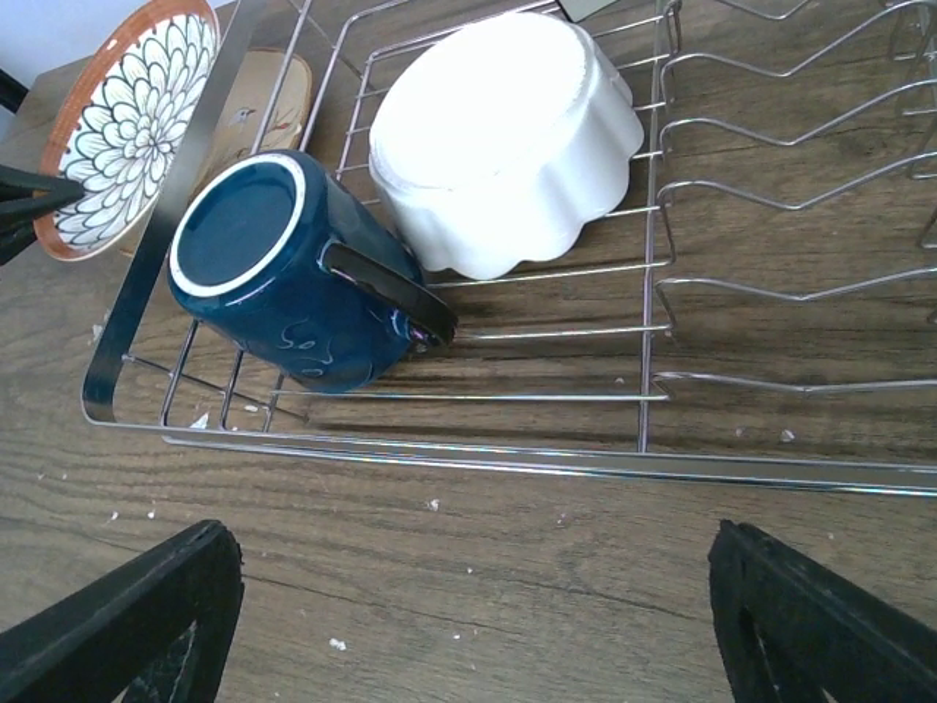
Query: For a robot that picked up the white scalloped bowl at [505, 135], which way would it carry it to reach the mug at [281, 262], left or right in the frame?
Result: left
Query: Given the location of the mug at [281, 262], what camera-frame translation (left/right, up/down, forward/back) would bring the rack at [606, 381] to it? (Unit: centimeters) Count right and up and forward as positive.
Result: (-13.4, 4.7, -4.7)
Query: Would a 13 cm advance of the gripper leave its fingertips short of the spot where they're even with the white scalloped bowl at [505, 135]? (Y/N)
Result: Y
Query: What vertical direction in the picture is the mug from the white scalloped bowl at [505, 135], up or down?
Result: down
